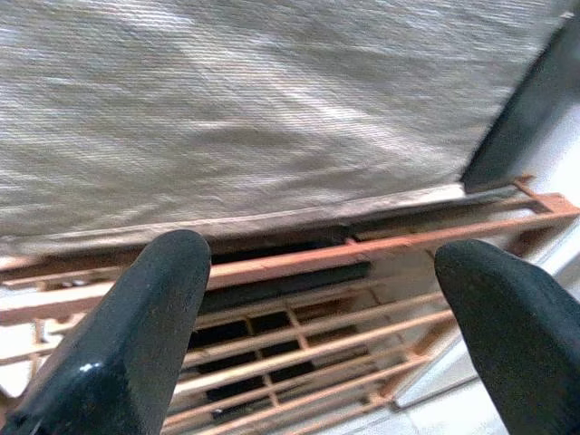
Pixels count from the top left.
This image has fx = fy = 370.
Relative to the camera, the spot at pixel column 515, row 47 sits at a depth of 22 centimeters.
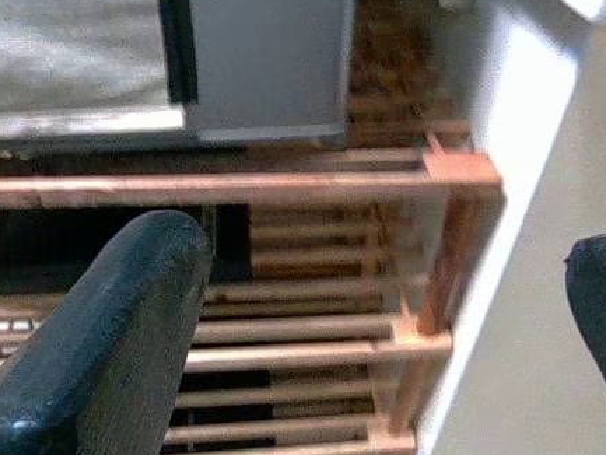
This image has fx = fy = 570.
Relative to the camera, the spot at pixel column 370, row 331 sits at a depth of 53 centimeters.
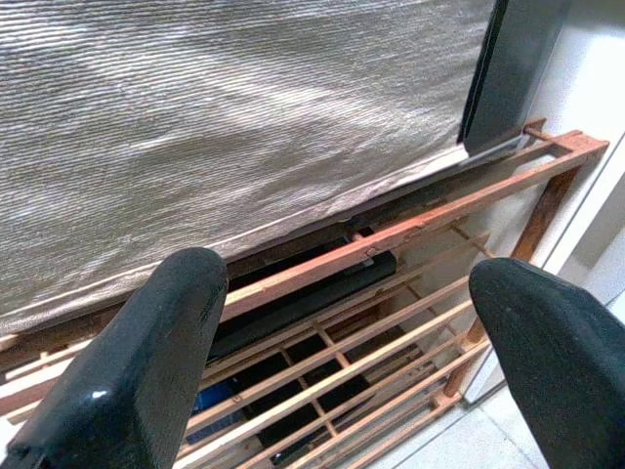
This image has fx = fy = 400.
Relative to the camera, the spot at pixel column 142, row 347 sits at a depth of 6 centimeters.
